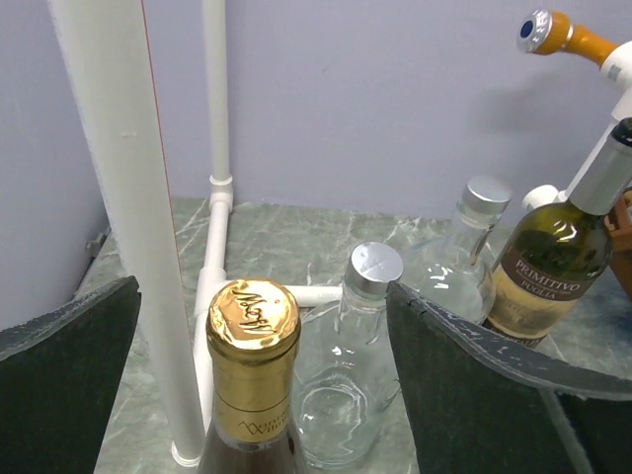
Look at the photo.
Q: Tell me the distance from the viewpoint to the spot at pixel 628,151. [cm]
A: 31.0 centimetres
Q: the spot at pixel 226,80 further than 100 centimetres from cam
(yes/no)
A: no
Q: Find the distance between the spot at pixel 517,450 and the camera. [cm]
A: 7.0 centimetres
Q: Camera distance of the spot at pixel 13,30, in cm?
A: 37.2 centimetres
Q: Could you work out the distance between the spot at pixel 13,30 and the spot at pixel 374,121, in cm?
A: 41.4 centimetres
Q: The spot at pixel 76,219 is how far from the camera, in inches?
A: 20.7 inches
